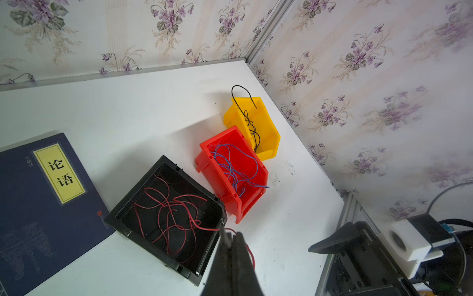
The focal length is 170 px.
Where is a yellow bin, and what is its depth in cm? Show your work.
Pixel: (269, 138)
Edges: (231, 100), (278, 146)
Apparent span = sqrt((278 - 231)**2 + (146 - 100)**2) = 66 px
True span ~ 19.2 cm
Distance = focal length * true span / apparent span = 170 * 19.2 / 66 = 49.5 cm
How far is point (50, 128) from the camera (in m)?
0.292
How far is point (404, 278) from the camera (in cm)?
20.9
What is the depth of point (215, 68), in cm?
60.3
